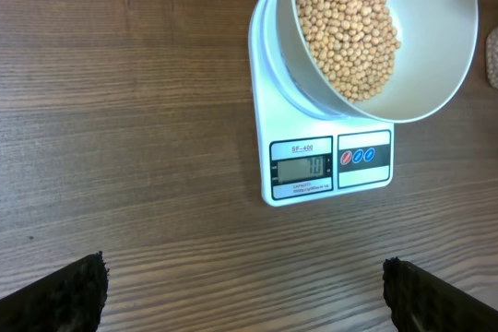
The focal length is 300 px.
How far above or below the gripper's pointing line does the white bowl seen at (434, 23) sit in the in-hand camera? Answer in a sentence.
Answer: For the arm to point straight at the white bowl seen at (434, 23), its up/down shift in the gripper's own frame is 7.1 centimeters up.
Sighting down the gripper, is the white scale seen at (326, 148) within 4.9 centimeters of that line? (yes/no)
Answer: No
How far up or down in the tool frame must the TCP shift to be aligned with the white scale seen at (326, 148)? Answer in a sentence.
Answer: The gripper's vertical error to the white scale seen at (326, 148), expressed in its own frame, is 4.0 centimeters down.
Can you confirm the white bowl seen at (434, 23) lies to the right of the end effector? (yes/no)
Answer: Yes
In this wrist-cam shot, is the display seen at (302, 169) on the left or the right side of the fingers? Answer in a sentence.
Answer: To grasp the display seen at (302, 169), the jaws have to slide right.
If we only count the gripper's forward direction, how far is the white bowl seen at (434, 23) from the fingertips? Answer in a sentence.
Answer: The along-axis distance from the fingertips to the white bowl seen at (434, 23) works out to 21.7 centimeters.
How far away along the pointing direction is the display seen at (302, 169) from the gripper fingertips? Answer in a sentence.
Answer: The along-axis distance from the fingertips to the display seen at (302, 169) works out to 18.3 centimeters.
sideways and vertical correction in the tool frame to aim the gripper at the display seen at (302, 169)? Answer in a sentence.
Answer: In the gripper's own frame, pointing the fingers straight at the display seen at (302, 169) calls for a shift of 4.7 centimeters right and 5.5 centimeters down.
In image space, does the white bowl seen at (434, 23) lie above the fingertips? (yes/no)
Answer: Yes.
